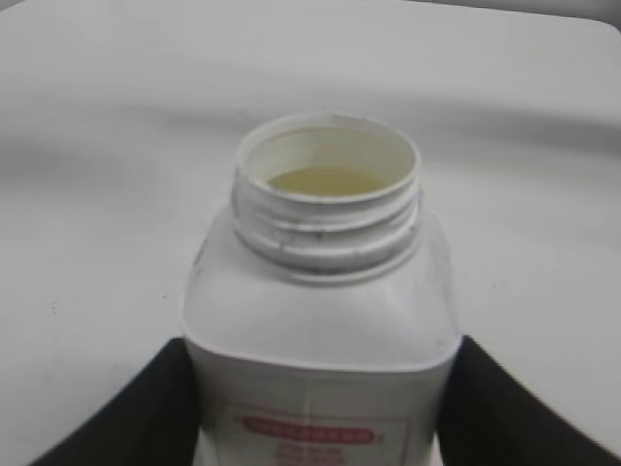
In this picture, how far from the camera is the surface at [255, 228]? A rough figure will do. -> 10 centimeters
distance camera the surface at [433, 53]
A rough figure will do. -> 49 centimeters
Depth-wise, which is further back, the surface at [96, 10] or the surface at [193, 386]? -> the surface at [96, 10]
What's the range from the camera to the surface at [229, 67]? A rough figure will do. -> 45 centimeters
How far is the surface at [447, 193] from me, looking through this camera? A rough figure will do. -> 32 centimeters
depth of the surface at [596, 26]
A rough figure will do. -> 56 centimeters
